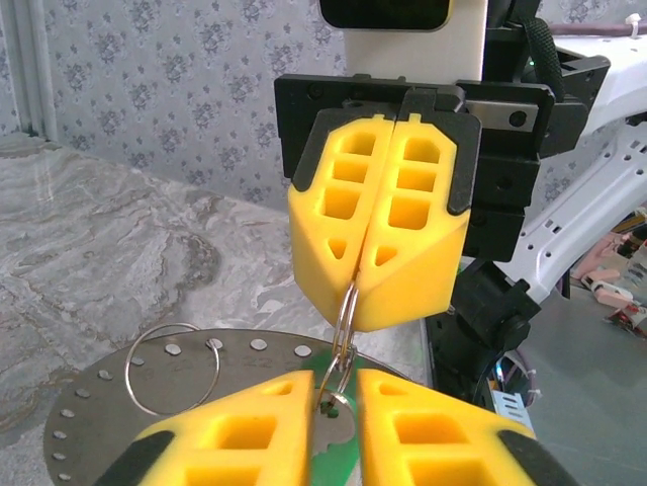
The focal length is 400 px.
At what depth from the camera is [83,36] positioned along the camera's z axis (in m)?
0.66

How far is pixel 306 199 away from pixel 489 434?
7.2cm

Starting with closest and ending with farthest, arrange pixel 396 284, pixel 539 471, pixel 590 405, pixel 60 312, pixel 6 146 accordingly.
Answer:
1. pixel 539 471
2. pixel 396 284
3. pixel 60 312
4. pixel 590 405
5. pixel 6 146

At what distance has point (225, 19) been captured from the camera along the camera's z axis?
62.0cm

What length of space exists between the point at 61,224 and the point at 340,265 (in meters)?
0.55

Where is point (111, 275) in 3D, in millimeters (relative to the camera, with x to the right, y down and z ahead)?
(-258, 38, 469)

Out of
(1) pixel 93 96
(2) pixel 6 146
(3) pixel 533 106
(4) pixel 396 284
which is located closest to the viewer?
(4) pixel 396 284

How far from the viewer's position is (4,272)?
43.1 centimetres

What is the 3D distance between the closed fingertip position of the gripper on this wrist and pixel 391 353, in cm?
41.9

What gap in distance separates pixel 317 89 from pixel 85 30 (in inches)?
27.83

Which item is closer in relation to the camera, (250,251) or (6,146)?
(250,251)

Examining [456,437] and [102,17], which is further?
[102,17]

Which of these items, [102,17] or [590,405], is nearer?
[590,405]

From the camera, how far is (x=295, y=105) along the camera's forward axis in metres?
0.15

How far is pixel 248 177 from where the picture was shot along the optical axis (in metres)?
0.76

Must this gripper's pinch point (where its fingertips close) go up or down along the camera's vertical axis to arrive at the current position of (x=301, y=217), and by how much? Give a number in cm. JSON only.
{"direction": "up", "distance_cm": 4.2}

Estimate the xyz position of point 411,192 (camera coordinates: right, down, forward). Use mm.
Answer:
(23, -14, 109)

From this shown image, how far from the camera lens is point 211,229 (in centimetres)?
59.9

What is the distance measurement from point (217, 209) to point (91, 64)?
0.34m

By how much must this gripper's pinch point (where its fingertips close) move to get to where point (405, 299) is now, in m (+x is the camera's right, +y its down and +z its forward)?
(0.019, -0.021, 0.011)

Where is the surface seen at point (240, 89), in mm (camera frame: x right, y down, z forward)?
(-150, -262, 673)

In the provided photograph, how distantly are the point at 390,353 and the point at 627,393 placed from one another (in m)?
0.35

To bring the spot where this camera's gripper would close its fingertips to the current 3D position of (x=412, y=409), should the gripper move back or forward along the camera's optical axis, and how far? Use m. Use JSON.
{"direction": "back", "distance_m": 0.022}

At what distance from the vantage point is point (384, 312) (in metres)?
0.10

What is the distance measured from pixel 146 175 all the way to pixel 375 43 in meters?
0.62

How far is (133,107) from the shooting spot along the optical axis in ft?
2.33

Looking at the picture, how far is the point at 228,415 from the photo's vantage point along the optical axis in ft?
0.23
